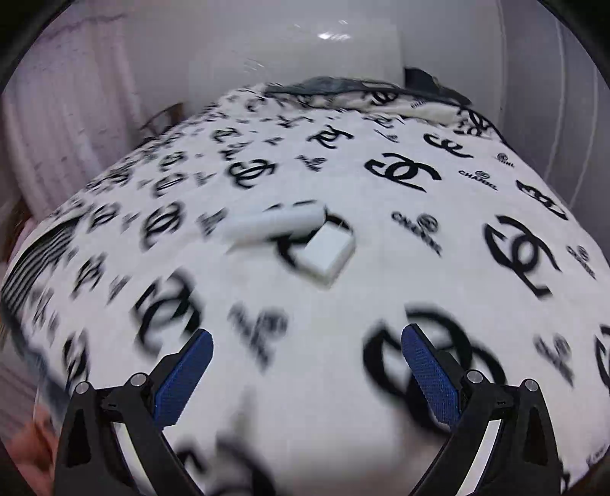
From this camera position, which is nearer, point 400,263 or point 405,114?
point 400,263

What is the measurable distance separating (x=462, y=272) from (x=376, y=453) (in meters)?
0.17

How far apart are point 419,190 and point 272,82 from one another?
5.810ft

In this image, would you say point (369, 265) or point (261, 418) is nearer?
point (261, 418)

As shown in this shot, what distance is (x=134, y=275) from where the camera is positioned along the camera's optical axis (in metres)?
0.26

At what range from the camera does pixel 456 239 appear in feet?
0.68

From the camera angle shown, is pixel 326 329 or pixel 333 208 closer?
pixel 326 329

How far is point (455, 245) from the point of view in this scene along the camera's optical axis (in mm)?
203

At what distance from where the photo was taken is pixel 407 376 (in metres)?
0.14

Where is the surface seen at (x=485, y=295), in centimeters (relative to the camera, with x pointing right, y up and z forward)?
(15.6, -2.6, 16.2)

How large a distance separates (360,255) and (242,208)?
0.18m

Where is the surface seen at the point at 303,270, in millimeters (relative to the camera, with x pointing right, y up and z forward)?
(-3, -5, 217)

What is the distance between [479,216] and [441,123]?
1.428 ft

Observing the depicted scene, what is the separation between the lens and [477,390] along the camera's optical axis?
54mm

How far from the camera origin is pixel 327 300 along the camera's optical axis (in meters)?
0.20

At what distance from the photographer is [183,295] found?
8.80 inches

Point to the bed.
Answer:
[381,305]

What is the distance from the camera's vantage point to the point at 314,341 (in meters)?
0.17
